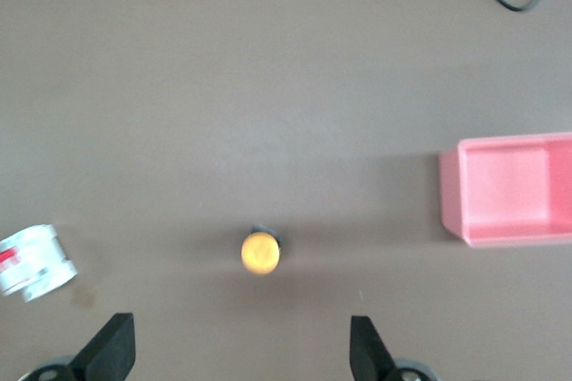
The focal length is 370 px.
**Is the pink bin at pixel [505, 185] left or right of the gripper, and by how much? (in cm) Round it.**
30 centimeters right

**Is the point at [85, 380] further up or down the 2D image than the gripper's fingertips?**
down

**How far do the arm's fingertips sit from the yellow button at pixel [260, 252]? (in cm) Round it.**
about 21 centimeters

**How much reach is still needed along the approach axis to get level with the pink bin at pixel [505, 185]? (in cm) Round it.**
about 29 centimeters

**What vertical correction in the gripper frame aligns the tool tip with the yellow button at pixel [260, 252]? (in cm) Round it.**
3 centimeters down

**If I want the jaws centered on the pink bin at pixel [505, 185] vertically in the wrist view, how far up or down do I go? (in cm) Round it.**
3 centimeters up

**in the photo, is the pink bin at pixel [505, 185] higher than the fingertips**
yes

